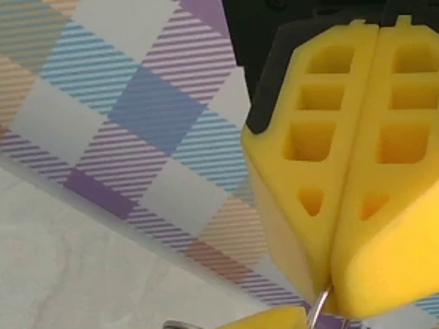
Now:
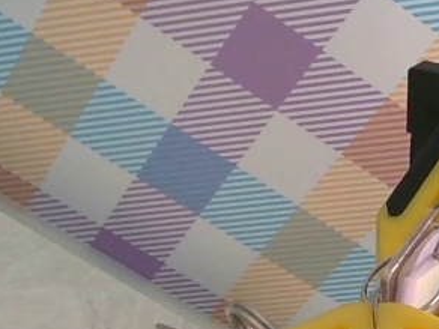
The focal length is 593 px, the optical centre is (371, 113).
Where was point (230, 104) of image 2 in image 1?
[199, 45]
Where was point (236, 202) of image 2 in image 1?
[207, 143]
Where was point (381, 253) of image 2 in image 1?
moved
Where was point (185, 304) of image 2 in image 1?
[159, 243]
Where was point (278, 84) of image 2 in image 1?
hidden
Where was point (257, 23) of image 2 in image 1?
out of view
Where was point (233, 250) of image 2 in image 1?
[205, 190]
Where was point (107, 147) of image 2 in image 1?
[76, 88]
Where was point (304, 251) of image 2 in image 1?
hidden
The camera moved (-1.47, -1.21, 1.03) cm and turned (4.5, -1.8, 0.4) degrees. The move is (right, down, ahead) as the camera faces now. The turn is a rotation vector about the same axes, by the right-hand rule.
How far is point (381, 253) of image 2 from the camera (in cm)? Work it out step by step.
Same point in image 1: it moved, so can't triangulate
Estimated depth ≈ 14.0 cm
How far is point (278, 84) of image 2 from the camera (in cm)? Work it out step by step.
Same point in image 1: hidden, so can't triangulate
Estimated depth ≈ 64.9 cm
